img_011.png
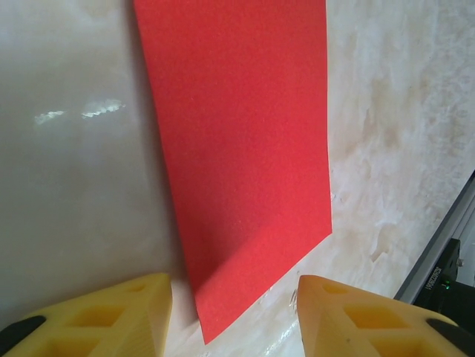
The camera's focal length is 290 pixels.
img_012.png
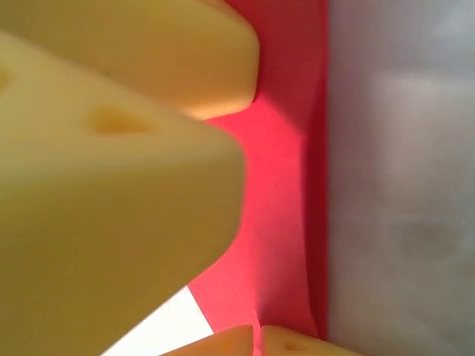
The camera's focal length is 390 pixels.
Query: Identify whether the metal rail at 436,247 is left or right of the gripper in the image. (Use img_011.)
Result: right
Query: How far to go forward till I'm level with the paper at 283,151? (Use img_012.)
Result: 6 mm
